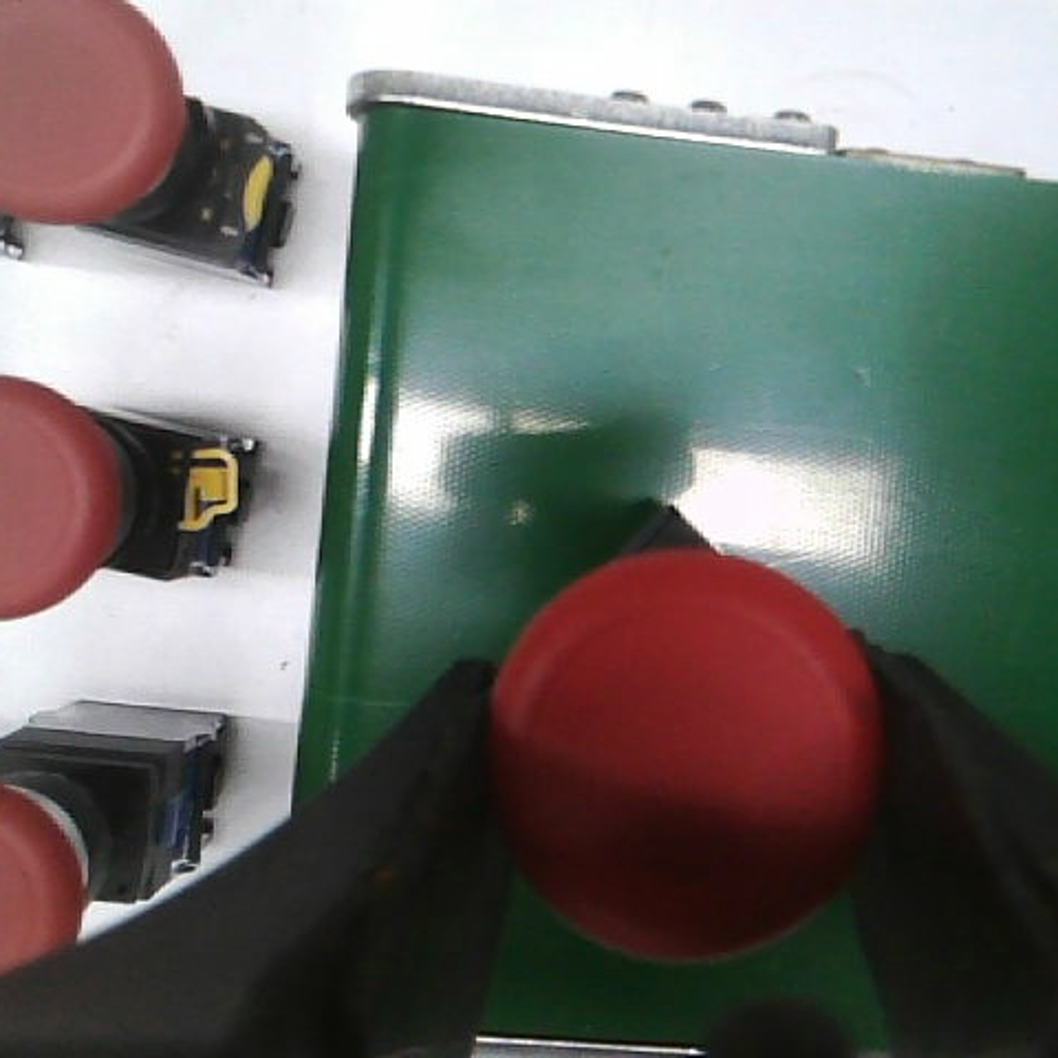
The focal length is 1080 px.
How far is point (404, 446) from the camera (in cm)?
17.7
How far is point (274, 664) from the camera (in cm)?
24.2
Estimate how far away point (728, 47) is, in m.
0.250
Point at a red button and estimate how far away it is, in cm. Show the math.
Pixel: (686, 710)
Edge pixels: (686, 552), (686, 957)
Size in pixels = 957 - 552 = 405 px
True size ≈ 3.9 cm
Depth = focal length · true size / size in pixels = 1080 · 3.9 / 405 = 10.4 cm
